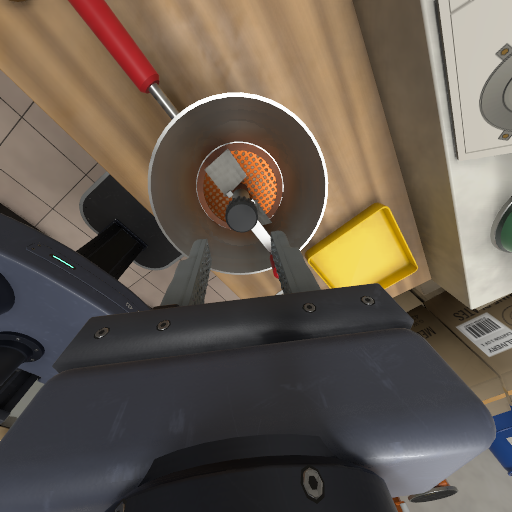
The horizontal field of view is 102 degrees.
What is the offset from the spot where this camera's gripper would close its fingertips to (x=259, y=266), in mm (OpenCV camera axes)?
(17, 23, 131)

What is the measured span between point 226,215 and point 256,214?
0.029m

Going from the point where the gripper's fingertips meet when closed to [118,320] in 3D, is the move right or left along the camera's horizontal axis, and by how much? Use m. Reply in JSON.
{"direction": "left", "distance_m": 0.037}

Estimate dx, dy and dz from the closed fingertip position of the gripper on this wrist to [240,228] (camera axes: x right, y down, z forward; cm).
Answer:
(-0.3, -2.0, 4.2)

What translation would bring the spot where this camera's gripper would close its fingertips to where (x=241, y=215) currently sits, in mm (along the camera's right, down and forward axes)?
(-2, -31, 35)

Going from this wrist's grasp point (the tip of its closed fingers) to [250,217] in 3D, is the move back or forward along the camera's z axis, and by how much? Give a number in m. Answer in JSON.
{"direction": "forward", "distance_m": 0.036}

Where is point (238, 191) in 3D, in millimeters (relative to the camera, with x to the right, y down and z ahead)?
(-21, -78, 248)

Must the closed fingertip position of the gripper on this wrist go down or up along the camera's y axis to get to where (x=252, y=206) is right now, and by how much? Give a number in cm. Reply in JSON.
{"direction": "up", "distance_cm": 3.9}

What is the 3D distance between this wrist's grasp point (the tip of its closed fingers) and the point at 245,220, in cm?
4.6

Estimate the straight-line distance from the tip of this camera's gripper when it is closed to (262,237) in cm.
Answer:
8.8

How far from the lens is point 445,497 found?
2.230 meters

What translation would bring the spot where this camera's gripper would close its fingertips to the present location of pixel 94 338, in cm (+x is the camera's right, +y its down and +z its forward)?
(-4.1, 3.5, -9.6)

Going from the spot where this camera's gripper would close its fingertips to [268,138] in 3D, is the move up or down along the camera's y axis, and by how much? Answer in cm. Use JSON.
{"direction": "up", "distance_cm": 13.0}

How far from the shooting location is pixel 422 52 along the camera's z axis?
0.677ft

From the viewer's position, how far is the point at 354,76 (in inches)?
11.15

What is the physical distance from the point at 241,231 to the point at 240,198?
0.106 ft

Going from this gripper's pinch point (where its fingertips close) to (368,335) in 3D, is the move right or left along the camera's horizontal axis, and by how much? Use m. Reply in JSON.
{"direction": "right", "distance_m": 0.045}

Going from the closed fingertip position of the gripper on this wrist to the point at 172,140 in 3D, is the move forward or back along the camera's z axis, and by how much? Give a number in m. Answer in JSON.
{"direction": "forward", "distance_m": 0.046}

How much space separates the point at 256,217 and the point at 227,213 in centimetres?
2.8

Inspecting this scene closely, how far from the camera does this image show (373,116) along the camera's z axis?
1.016 ft
